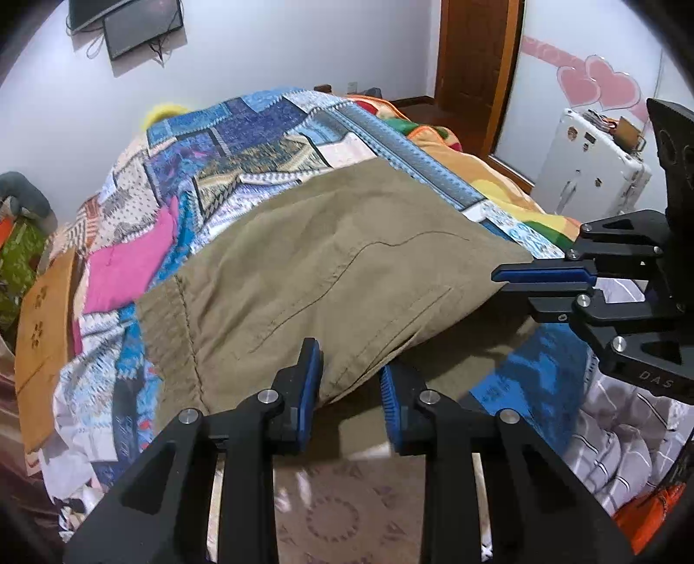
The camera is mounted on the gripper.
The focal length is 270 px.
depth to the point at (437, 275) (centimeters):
13.3
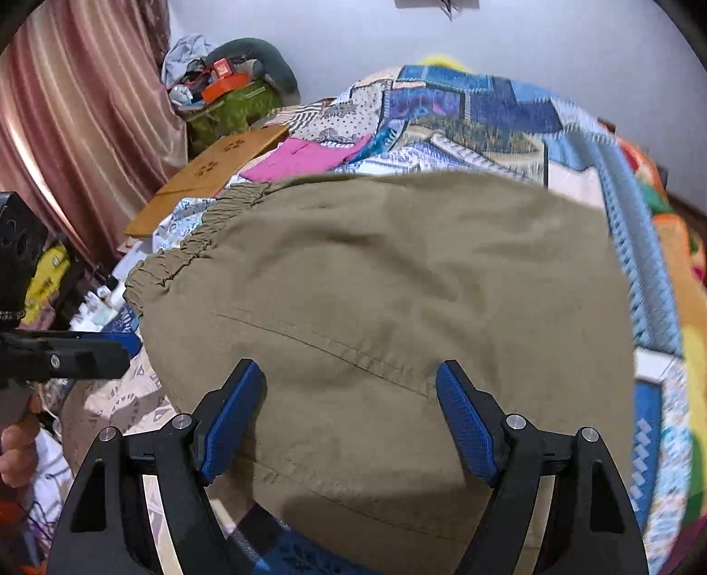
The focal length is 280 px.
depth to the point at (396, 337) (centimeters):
12.2
